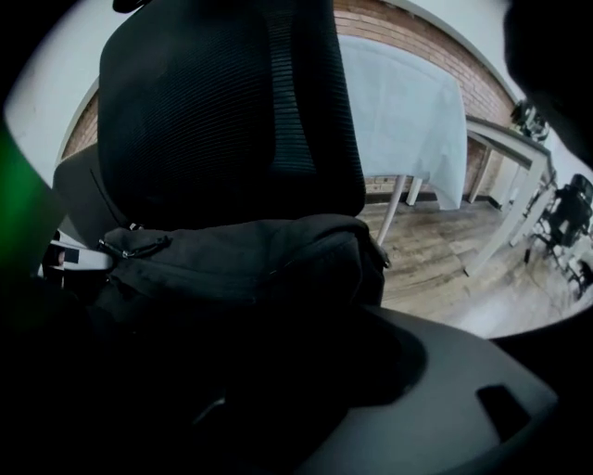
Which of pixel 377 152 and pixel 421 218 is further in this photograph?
pixel 421 218

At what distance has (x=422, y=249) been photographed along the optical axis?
0.680 m

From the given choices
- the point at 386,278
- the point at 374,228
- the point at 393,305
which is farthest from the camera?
the point at 374,228

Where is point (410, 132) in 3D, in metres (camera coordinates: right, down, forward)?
(0.257, -0.235, 0.221)

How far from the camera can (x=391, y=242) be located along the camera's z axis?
2.396 ft

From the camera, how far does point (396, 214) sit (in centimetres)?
89.5

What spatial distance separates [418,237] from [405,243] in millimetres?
144

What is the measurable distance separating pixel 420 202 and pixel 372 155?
47.03 inches

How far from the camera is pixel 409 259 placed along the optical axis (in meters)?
0.645

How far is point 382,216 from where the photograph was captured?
2.914 feet

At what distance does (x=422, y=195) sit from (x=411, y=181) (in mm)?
209

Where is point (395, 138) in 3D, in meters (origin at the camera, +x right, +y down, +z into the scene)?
(0.216, -0.215, 0.235)

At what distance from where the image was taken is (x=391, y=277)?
0.585 meters

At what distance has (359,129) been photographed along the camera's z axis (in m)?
0.225

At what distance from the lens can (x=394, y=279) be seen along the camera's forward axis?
578 mm

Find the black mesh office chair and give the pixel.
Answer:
(233, 111)

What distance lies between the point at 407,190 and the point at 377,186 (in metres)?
0.322
